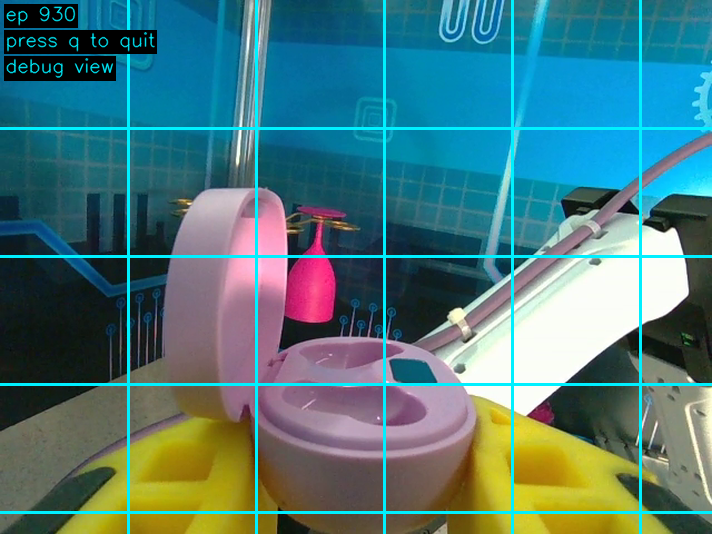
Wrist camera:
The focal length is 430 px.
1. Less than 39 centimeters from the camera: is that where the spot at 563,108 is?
no
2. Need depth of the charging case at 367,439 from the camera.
Looks like 5.9 centimeters.
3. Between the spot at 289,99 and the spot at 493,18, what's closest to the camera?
Looks like the spot at 493,18.
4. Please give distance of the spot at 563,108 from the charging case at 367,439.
Close to 75.1 centimeters.
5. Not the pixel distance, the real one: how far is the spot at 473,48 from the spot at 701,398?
About 61.8 centimeters.
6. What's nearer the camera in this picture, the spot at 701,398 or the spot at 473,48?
The spot at 701,398 is closer to the camera.
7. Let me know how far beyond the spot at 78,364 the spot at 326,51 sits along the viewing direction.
Around 16.8 centimeters, I think.
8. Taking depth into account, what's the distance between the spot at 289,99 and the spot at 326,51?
About 11.1 centimeters.
